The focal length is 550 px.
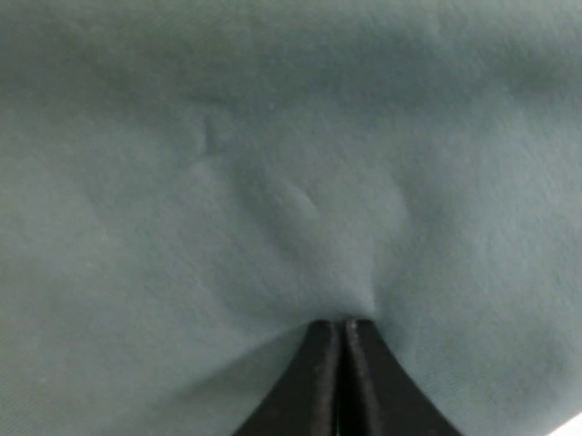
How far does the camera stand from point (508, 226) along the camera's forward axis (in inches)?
4.31

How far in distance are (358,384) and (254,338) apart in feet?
0.098

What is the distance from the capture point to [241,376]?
0.114 metres

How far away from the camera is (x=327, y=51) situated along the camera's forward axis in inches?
3.88

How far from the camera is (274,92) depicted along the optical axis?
101 mm

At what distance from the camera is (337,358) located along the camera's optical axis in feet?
0.323

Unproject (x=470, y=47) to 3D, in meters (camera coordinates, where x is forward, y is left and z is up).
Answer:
(0.100, -0.033, 0.032)

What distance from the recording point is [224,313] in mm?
110

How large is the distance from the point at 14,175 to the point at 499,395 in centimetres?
10.6

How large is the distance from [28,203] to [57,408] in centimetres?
4.1

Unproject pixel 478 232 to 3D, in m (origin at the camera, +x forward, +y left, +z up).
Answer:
(0.109, -0.038, -0.003)

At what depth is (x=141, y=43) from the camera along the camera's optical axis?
9.5cm

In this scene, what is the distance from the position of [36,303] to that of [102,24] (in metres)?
0.052

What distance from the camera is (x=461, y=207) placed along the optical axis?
0.108m

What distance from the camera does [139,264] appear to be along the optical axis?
0.349 ft

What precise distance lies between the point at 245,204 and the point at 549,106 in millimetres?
63

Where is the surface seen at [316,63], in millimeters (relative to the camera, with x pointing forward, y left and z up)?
(99, -5, 28)
